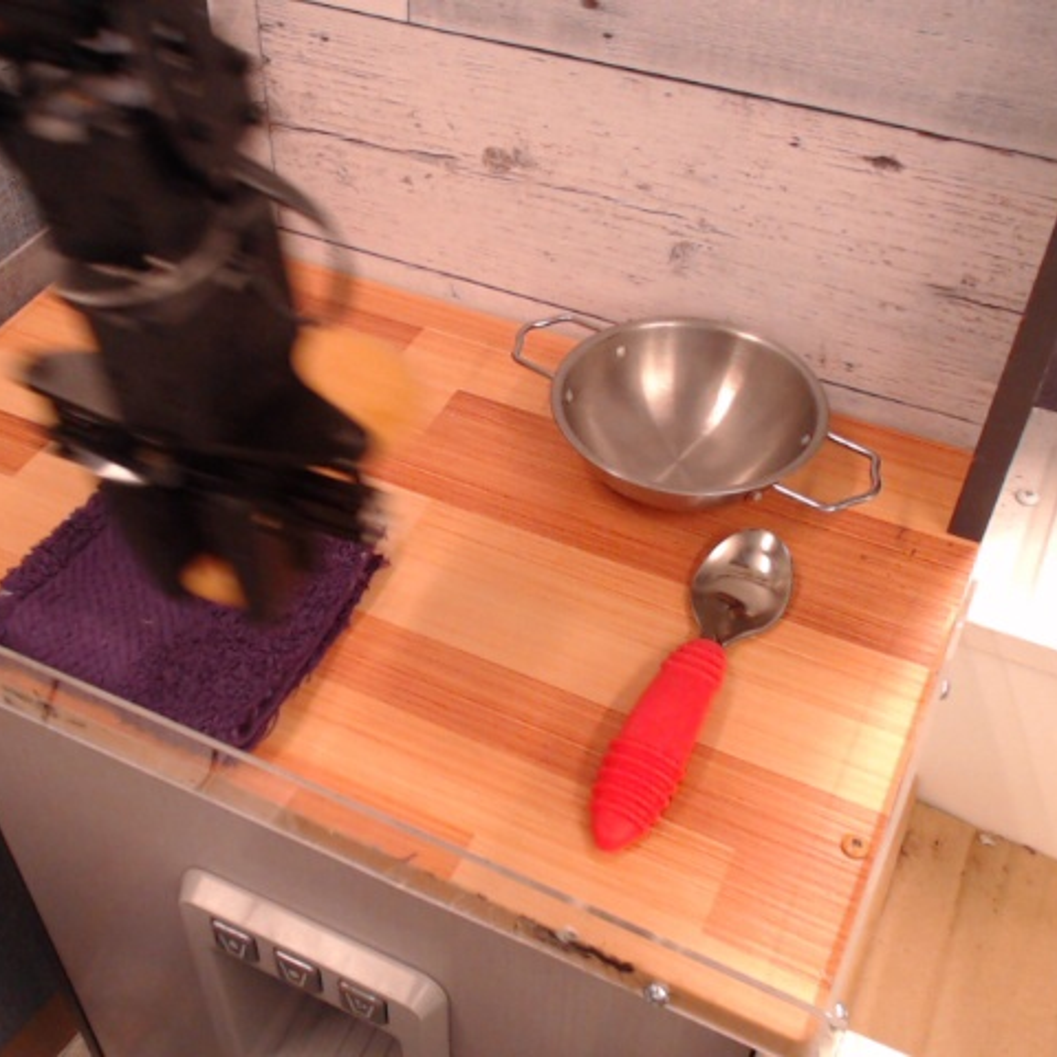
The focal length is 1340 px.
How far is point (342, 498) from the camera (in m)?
0.316
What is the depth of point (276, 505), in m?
0.321
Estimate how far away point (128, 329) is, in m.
0.294
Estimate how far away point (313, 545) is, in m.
0.357
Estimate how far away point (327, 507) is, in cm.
31.7
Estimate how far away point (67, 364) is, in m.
0.336
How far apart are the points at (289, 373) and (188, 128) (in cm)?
7.4
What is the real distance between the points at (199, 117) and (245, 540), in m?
0.103
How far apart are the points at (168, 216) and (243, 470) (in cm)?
6.8
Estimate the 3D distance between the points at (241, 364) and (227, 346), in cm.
0.8
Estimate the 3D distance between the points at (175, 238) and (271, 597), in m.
0.100
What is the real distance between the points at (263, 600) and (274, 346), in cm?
6.5
